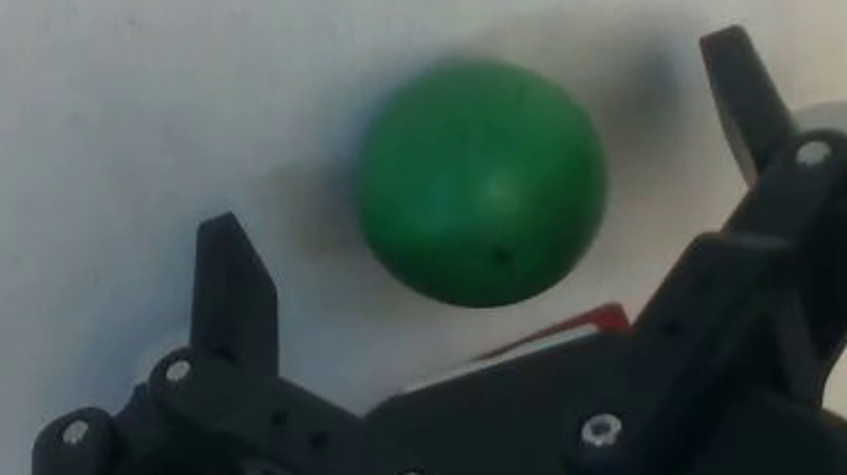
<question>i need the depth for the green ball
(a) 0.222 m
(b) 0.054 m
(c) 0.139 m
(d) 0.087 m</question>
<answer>(a)</answer>
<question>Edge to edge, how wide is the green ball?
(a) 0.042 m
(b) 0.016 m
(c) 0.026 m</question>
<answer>(a)</answer>
